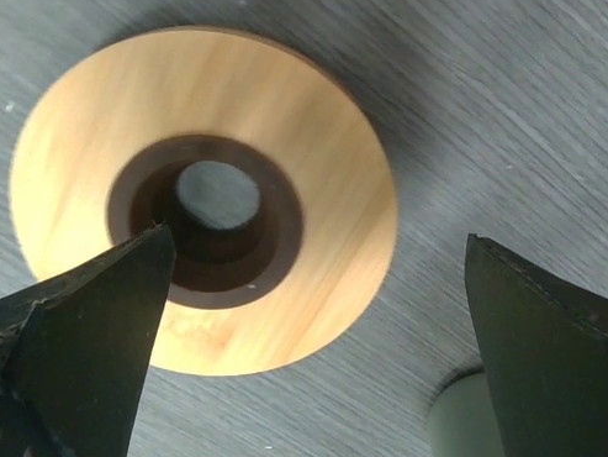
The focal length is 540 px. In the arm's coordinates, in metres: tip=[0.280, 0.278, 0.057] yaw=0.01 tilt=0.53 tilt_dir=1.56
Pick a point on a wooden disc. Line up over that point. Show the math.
Wooden disc: pixel (194, 94)
Spot straight below the gripper: (315, 216)
Offset right in the picture ≈ -0.035 m
Offset up in the picture ≈ 0.039 m
Picture right, in the arm's axes = (cos(yaw), sin(yaw)) = (cos(0.01), sin(0.01)) = (1.000, 0.010)
Picture up, in the arm's axes = (-sin(yaw), cos(yaw)) = (-0.010, 1.000)
Move = offset right × picture right + offset up × picture up = -0.035 × (1.000, 0.010) + 0.039 × (-0.010, 1.000) = (-0.035, 0.039) m
New position = tip + move = (0.280, 0.278) + (-0.035, 0.039) = (0.245, 0.317) m
Distance to move = √((-0.035)² + 0.039²) = 0.052 m
Lined up to begin with (within 0.02 m)? 0.052 ≥ 0.02, so no
